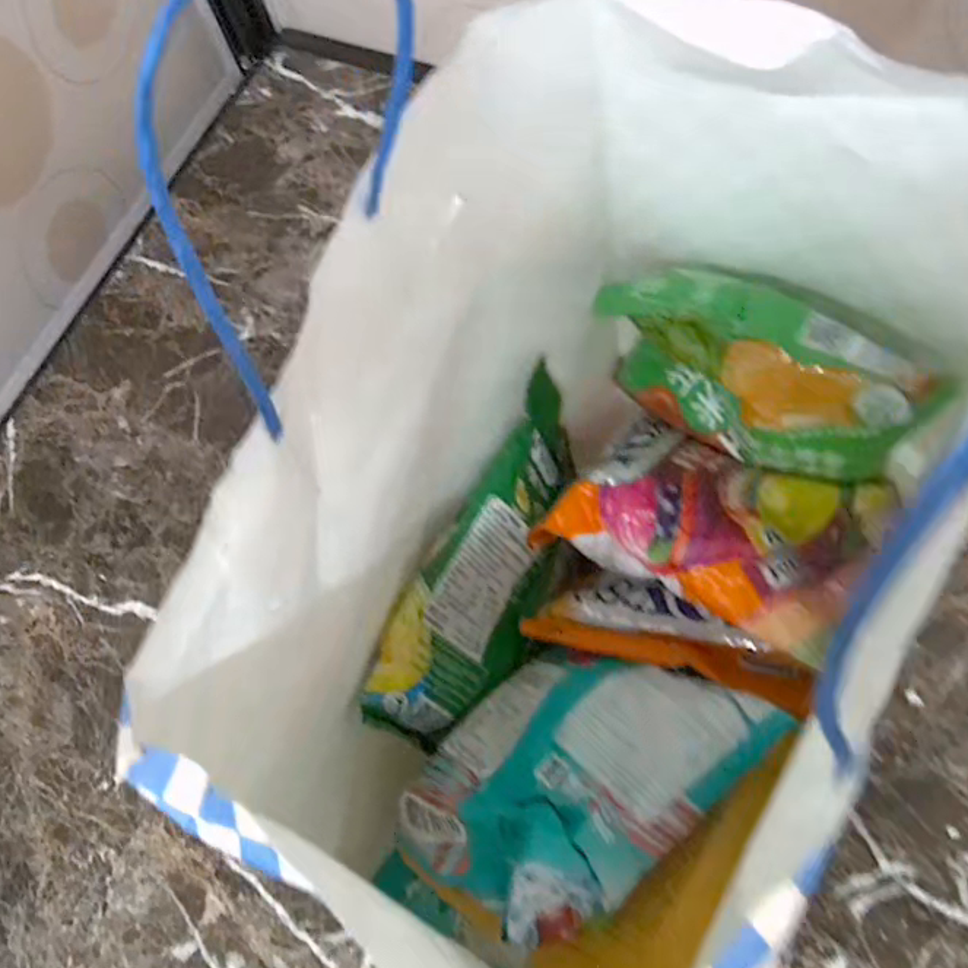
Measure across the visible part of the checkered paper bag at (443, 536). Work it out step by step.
True span ≈ 27.0 cm
Edges: (243, 863), (773, 1)
Span in pixels = √((773 - 243)² + (863 - 1)²) = 1012 px
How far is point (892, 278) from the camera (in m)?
0.349
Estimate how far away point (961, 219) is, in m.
0.308
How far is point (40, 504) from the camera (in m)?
0.650
